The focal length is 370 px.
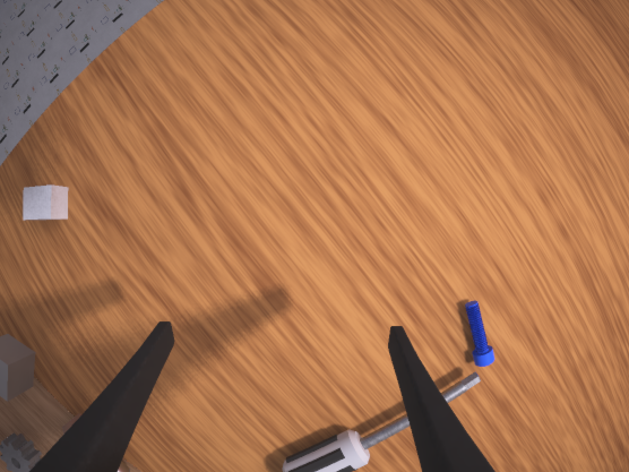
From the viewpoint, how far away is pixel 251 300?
0.194 m

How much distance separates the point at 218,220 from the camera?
19.3 cm

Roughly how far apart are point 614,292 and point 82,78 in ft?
1.274

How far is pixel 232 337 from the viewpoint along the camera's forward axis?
0.195 metres

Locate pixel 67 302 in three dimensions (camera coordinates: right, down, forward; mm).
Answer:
(-156, 42, 194)

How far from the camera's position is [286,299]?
0.638ft

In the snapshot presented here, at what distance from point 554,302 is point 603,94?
153 millimetres

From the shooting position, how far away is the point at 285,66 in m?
0.191

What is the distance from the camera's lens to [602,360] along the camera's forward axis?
0.198 meters

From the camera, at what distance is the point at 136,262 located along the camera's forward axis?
19.3 cm

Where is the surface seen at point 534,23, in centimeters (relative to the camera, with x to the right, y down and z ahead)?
(15.0, -14.5, 19.0)

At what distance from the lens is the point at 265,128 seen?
0.628ft

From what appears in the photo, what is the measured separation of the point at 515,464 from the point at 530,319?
11.2 centimetres

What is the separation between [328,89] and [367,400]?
0.176 meters
